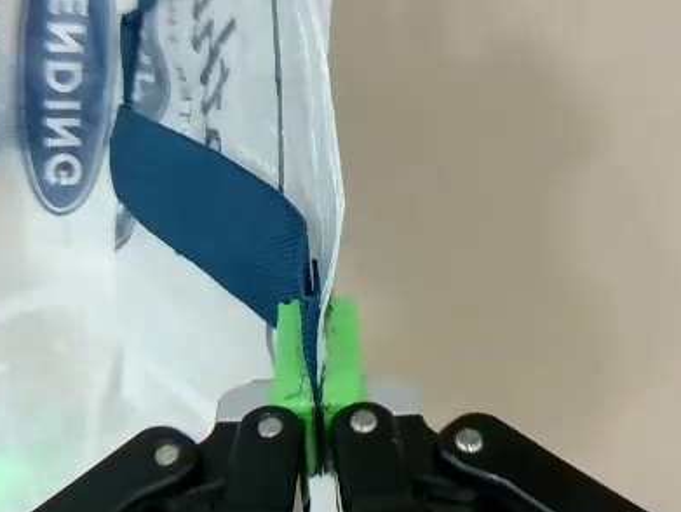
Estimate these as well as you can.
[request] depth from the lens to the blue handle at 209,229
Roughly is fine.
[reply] 18 cm or so.
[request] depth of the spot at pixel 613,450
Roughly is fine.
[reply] 39 cm or so.
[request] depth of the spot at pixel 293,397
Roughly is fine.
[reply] 12 cm or so.
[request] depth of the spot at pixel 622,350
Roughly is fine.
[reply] 36 cm or so.
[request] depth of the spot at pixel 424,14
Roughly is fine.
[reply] 32 cm or so.
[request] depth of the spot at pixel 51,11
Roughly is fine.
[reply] 23 cm or so.
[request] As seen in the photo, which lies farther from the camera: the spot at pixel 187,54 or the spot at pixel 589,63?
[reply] The spot at pixel 589,63 is the more distant one.
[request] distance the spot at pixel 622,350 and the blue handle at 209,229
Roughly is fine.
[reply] Looks like 29 cm.
